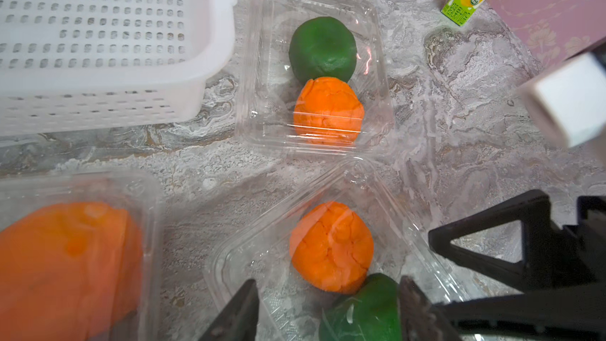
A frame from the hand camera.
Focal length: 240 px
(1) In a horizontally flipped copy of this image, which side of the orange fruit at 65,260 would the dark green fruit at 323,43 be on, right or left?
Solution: Left
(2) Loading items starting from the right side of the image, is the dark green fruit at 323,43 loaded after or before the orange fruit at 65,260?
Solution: Before
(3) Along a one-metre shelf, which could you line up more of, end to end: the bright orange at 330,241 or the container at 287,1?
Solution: The bright orange
